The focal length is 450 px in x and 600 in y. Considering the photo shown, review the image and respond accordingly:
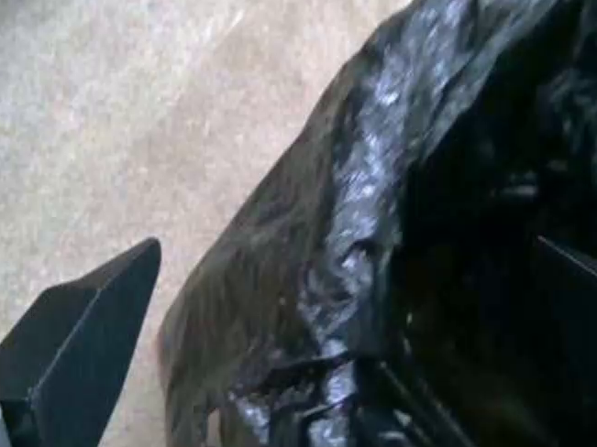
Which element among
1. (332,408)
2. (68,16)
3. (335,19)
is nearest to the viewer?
(332,408)

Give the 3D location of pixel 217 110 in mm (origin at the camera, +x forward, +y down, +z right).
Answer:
(422, -78, -74)

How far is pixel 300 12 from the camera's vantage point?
476 mm

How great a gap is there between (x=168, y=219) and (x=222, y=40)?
148 mm

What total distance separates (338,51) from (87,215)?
0.274 meters

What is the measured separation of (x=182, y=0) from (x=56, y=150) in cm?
16.1

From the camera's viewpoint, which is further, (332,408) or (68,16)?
(68,16)

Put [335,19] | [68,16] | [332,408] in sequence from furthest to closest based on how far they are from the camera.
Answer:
[335,19]
[68,16]
[332,408]

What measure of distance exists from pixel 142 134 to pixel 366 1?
271 millimetres

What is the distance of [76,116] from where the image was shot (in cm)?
38.6

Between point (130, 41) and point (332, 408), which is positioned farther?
point (130, 41)

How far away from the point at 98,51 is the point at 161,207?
0.123 meters

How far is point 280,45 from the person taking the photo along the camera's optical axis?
459 millimetres

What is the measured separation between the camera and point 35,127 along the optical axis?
374 mm

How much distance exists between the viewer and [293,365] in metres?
0.108

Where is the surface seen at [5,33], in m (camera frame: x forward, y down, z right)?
(0.388, -0.121, -0.248)

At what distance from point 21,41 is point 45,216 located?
0.122 meters

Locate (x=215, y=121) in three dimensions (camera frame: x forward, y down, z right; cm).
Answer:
(41.8, -7.0, -7.6)

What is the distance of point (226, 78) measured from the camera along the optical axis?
43.3 cm

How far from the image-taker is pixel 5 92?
375 millimetres

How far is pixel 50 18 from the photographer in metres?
0.402

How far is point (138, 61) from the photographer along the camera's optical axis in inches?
16.29
